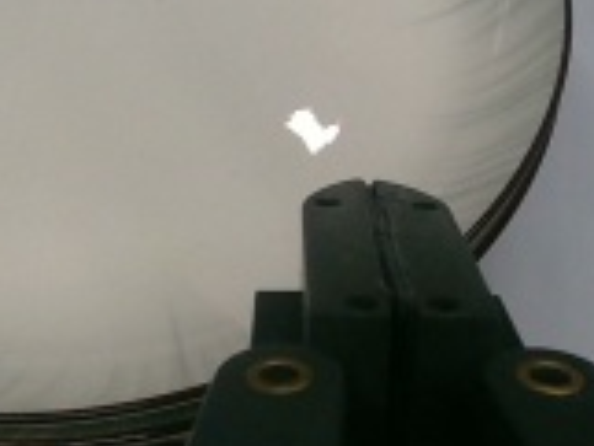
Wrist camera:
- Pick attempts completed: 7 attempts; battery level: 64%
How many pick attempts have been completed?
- 7 attempts
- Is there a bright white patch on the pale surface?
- Yes, there is.
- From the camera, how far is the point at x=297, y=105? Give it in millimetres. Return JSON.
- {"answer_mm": 182}
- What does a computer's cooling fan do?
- It moves air through the computer to carry heat away from parts such as the processor.
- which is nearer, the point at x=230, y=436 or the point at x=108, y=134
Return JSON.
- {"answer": "point at x=230, y=436"}
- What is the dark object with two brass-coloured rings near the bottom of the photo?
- A robot gripper
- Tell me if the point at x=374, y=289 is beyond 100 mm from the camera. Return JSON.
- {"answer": false}
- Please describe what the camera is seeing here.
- A dark gripper reaches in from the bottom of the view over a large, pale, rounded surface with a dark rim. The surface looks slightly wrinkled near its edge, and there is a small, bright white patch just beyond the gripper's tips. A plain bluish-grey area is visible on the right.
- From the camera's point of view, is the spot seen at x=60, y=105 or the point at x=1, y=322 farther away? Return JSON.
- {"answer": "spot seen at x=60, y=105"}
